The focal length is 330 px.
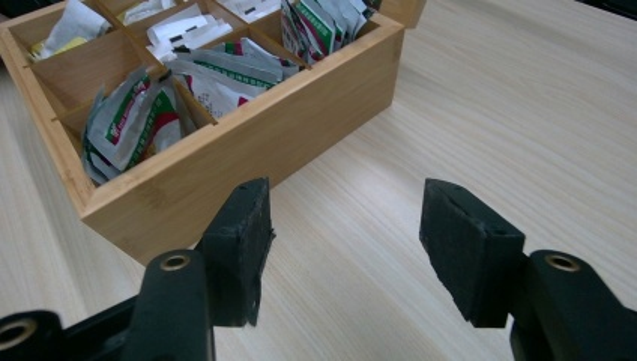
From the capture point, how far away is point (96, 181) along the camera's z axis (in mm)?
164

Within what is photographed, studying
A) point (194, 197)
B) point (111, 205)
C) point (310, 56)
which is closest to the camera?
point (111, 205)

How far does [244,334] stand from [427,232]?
14.0cm

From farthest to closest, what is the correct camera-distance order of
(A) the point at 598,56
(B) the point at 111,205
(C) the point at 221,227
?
(A) the point at 598,56 → (B) the point at 111,205 → (C) the point at 221,227

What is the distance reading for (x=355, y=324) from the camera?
0.620 feet

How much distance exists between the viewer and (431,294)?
0.197 meters

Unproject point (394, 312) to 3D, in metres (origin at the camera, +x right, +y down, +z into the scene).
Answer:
(0.045, 0.078, 0.192)

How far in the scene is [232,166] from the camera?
20.0cm

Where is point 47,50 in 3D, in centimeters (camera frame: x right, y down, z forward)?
(-22.3, -10.7, 26.7)

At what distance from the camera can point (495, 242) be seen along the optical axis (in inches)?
2.67

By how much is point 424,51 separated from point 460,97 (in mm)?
73

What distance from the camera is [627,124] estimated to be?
10.51 inches

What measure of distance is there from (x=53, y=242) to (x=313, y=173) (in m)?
0.191

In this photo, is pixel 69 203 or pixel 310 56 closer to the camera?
pixel 310 56

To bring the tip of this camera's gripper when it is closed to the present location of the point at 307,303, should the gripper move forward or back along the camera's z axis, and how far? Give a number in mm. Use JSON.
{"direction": "forward", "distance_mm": 85}

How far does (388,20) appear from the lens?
0.235 meters

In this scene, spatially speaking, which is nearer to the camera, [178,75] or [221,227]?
[221,227]

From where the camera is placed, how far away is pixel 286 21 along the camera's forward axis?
23.4 centimetres

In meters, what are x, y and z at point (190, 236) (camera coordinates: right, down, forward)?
(-0.084, 0.037, 0.215)

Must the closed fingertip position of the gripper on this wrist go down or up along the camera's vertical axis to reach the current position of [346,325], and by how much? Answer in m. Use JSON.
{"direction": "down", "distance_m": 0.078}

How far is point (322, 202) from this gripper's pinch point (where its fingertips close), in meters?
0.125

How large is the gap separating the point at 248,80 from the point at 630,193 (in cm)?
27.7

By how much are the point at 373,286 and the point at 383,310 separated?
15mm

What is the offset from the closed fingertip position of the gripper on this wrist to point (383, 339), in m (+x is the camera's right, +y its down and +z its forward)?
(0.028, 0.083, 0.072)

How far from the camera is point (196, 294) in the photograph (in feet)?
0.189

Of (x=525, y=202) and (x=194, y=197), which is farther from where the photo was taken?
(x=525, y=202)

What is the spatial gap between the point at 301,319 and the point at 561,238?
17.7cm
